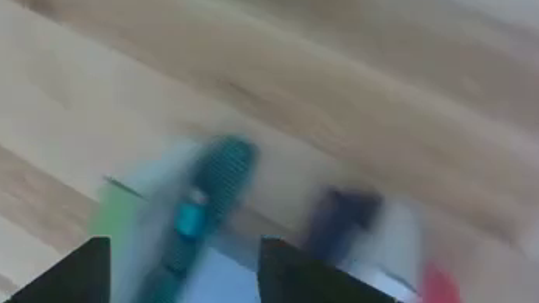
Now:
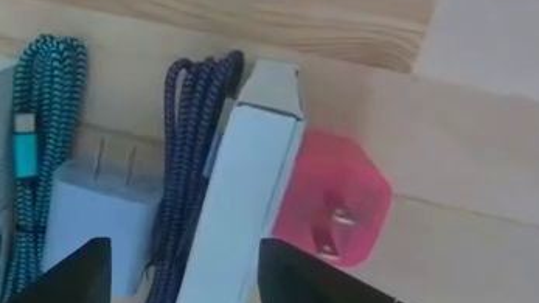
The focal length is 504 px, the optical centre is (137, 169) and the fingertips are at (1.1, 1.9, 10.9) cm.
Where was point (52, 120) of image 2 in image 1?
[219, 200]
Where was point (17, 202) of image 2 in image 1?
[174, 250]
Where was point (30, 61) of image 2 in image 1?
[213, 152]
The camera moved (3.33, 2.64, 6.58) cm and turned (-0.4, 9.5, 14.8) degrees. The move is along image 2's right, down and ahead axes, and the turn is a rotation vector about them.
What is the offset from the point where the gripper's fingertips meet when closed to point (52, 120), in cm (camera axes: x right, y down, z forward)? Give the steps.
In image 1: (219, 200)
Lens distortion: small
With the camera's turn undone = (219, 200) rotated by (0.4, -9.5, -14.8) degrees = (140, 185)
Shift in x = 140 - 52 = 88 px
Pixels from centre = 140 - 137 = 3 px
Depth = (focal length * move right - pixels from centre * move ahead) / shift = (504 * 3.33 - 3 * 6.58) / 88 = (1678.32 - 19.74) / 88 = 1658.58 / 88 = 18.8 cm
Right of the camera = (x - centre x) * depth / focal length = (52 - 137) * 18.8 / 504 = -3.2 cm
Down from the camera = (y - centre y) * depth / focal length = (120 - 169) * 18.8 / 504 = -1.8 cm
Offset = (right, down, depth) - fingertips = (-3.2, -1.8, 18.8) - (1.1, 1.9, 10.9) = (-4.3, -3.7, 7.9) cm
Would the fingertips close on that exact spot? no
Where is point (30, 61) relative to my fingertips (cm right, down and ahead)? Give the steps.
In image 1: (213, 152)
Lens distortion: small
With the camera's turn undone = (213, 152) rotated by (0.4, -9.5, -14.8) degrees = (123, 141)
Shift in x = 123 - 30 = 93 px
Pixels from centre = 123 - 137 = -14 px
Depth = (focal length * move right - pixels from centre * move ahead) / shift = (504 * 3.33 - (-14) * 6.58) / 93 = (1678.32 - (-92.12)) / 93 = 1770.44 / 93 = 19.0 cm
Right of the camera = (x - centre x) * depth / focal length = (30 - 137) * 19.0 / 504 = -4.0 cm
Down from the camera = (y - centre y) * depth / focal length = (61 - 169) * 19.0 / 504 = -4.1 cm
Offset = (right, down, depth) - fingertips = (-4.0, -4.1, 19.0) - (1.1, 1.9, 10.9) = (-5.1, -6.0, 8.1) cm
Would the fingertips close on that exact spot? no
